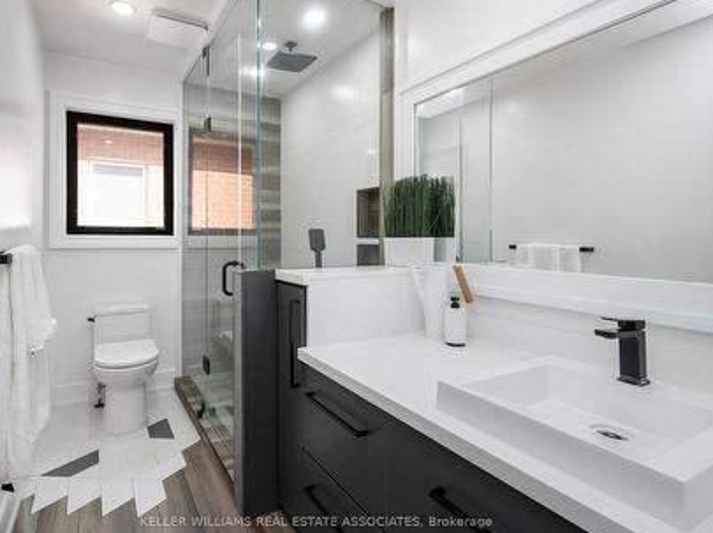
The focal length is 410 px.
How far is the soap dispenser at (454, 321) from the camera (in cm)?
152.0
